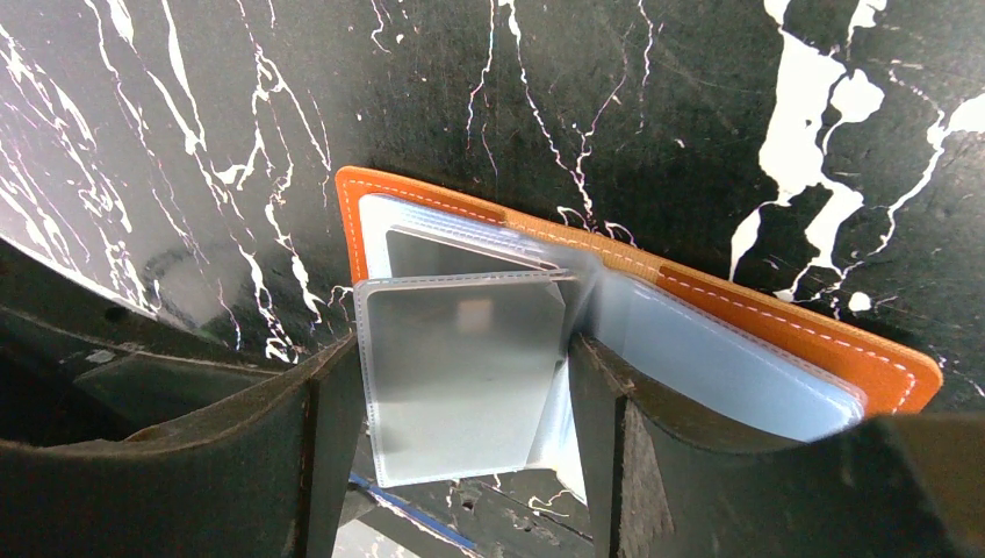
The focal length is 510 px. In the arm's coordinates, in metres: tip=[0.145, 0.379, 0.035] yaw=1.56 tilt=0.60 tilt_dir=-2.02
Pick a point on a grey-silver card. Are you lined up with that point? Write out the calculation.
Grey-silver card: at (459, 384)
Going straight down, the gripper lands at: (466, 343)
Gap right in the image ~ 0.004 m
Gap up in the image ~ -0.005 m
Image right, in the arm's axes = (cos(yaw), sin(yaw)) = (cos(1.56), sin(1.56)) = (0.011, 1.000)
Image up, in the arm's axes = (-sin(yaw), cos(yaw)) = (-1.000, 0.011)
Move = gap right * image right + gap up * image up = 0.004 * (0.011, 1.000) + (-0.005) * (-1.000, 0.011) = (0.005, 0.004) m
Target = tip + move = (0.145, 0.379) + (0.005, 0.004) = (0.150, 0.383) m
Length of the move = sqrt(0.005**2 + 0.004**2) = 0.006 m
Lined up (within 0.02 m)? 0.006 < 0.02, so yes
